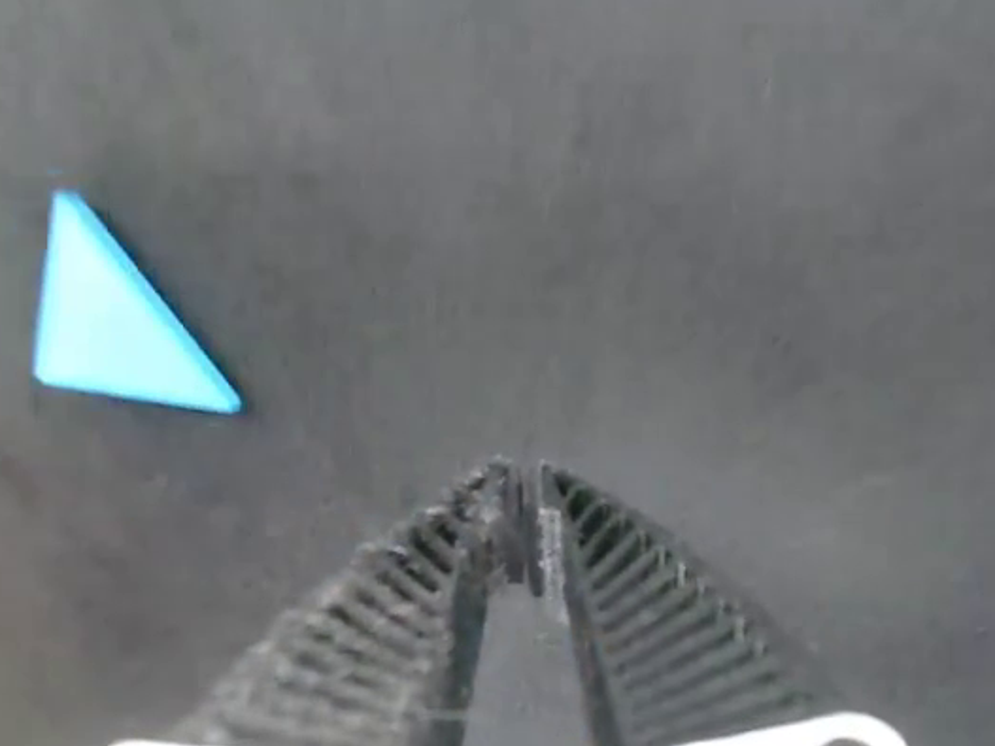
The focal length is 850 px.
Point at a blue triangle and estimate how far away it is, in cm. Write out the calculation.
Position in the image: (110, 320)
Opposite edges: (43, 383), (157, 293)
Apparent size = sqrt((157 - 43)**2 + (383 - 293)**2) = 145 px
True size ~ 2.6 cm
Depth = focal length * true size / apparent size = 850 * 2.6 / 145 = 15.2 cm
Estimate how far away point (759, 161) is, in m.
0.167
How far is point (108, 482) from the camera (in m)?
0.165
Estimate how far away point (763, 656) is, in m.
0.090
